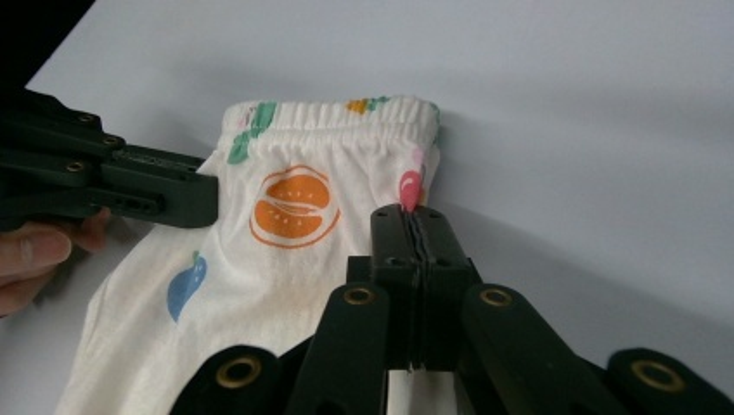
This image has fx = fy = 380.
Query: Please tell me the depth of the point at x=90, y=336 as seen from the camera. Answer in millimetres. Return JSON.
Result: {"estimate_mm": 154}
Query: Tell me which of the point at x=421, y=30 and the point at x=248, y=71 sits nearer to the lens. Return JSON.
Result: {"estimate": "point at x=421, y=30"}
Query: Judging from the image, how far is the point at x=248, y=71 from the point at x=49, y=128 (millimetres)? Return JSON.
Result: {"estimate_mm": 101}
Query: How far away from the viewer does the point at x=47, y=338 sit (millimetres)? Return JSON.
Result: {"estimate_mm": 198}
